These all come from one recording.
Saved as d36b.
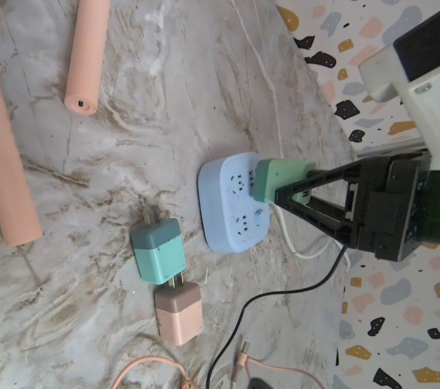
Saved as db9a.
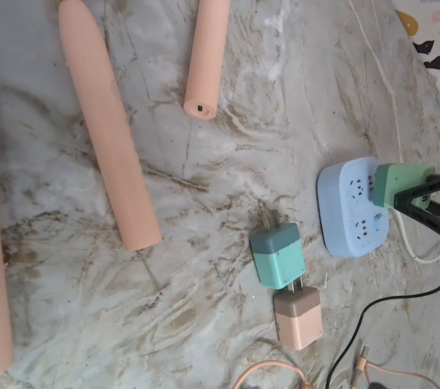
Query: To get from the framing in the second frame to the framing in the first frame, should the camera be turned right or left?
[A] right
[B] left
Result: A
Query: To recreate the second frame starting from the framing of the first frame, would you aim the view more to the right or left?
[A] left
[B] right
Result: A
